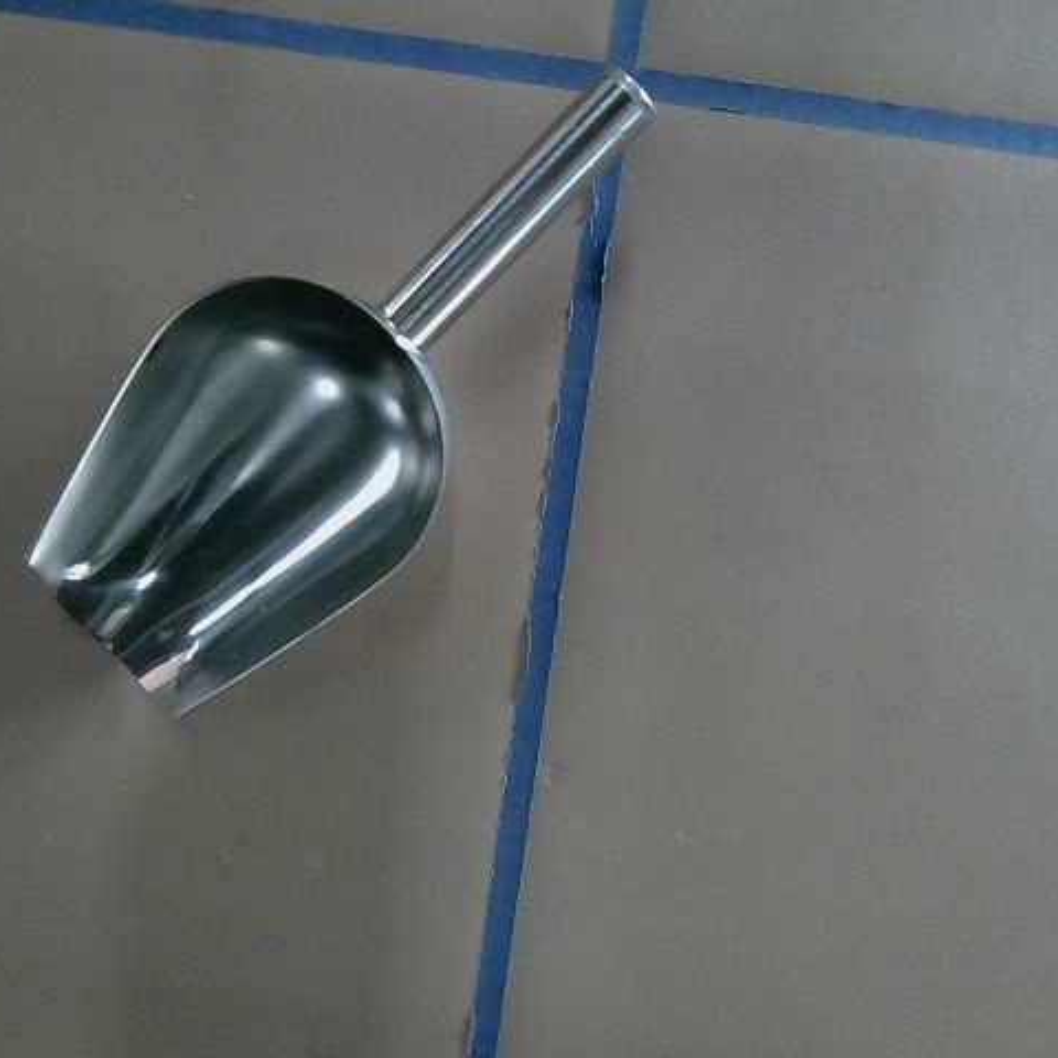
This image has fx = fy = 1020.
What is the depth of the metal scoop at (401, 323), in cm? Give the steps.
Real span ≈ 23.7 cm
Opposite edges: (91, 634), (639, 86)
Apparent span = √((639 - 91)² + (634 - 86)²) = 775 px
Distance from the camera = focal length · real span / apparent span = 1020 · 23.7 / 775 = 31.2 cm
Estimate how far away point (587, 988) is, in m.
0.344
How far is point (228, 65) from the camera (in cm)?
33.1
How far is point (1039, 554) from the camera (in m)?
0.338
